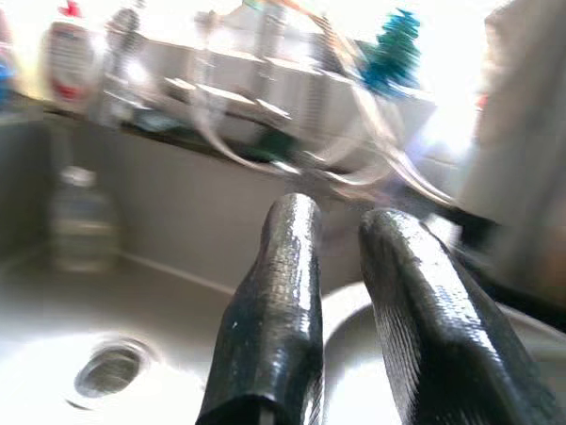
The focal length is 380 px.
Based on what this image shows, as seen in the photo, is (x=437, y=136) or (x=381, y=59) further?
(x=437, y=136)

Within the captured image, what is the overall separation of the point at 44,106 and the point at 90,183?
0.17m

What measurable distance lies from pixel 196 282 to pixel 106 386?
8.62 inches

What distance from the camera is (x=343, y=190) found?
40.9 centimetres

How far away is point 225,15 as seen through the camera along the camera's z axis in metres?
0.50

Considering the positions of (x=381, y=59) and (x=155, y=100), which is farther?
(x=155, y=100)

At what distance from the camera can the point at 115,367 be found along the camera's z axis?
0.47m

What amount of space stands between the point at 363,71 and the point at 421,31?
0.06 metres

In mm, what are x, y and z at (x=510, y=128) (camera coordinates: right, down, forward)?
(219, -81, 358)

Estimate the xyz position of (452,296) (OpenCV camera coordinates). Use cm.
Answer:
(2.7, 1.3, 6.0)

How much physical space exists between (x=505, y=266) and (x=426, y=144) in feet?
0.70

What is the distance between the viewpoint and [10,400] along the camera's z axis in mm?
411

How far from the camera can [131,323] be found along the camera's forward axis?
53.8cm

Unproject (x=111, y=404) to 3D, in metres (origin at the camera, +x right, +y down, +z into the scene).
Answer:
(-0.194, 0.217, 0.426)

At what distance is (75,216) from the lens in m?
0.58

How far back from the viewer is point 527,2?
33.8 cm

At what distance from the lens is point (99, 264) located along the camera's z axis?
61.3cm

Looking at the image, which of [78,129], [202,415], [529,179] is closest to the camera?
[202,415]

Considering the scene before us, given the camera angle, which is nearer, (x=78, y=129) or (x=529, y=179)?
(x=529, y=179)

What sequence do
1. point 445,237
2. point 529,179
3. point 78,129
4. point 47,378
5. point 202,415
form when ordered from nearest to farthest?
point 202,415
point 529,179
point 445,237
point 47,378
point 78,129

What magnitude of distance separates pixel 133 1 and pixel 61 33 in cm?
11.6

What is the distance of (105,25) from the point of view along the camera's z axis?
57.7 centimetres

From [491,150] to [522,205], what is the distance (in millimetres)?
90
